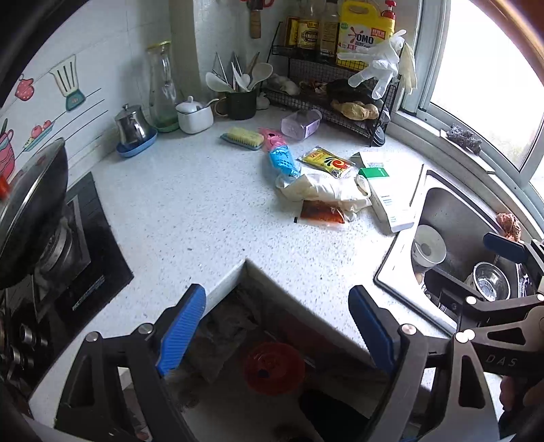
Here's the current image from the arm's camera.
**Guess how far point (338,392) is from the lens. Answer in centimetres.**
70.6 cm

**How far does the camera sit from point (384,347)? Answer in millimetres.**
65 mm

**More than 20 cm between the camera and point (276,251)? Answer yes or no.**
Yes

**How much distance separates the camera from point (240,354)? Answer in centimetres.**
81.5 cm

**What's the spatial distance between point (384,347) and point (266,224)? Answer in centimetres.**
24.8 cm

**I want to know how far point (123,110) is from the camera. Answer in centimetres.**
35.9 cm

